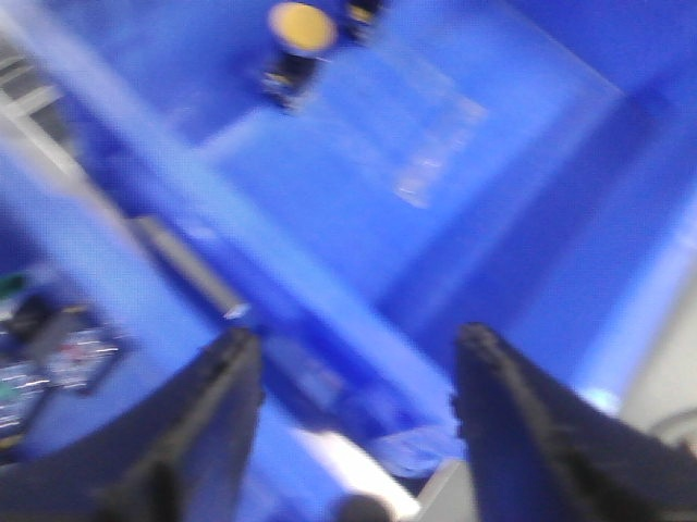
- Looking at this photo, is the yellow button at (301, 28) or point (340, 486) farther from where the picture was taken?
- I'd go with the yellow button at (301, 28).
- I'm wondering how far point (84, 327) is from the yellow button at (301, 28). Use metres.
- roughly 0.254 m
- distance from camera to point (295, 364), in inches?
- Maybe 14.5 in.
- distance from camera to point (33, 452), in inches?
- Roughly 12.9 in.
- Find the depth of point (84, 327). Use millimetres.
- I'd say 336 mm.
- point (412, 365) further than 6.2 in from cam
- Yes
